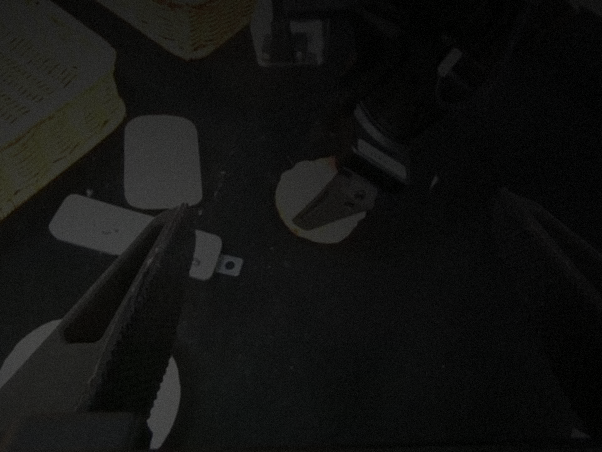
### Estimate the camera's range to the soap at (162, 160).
35.6 centimeters.

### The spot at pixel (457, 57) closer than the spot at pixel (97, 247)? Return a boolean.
True

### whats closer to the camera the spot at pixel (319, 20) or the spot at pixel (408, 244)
The spot at pixel (319, 20).

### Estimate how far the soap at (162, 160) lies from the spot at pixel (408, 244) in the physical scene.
23.3 centimeters.

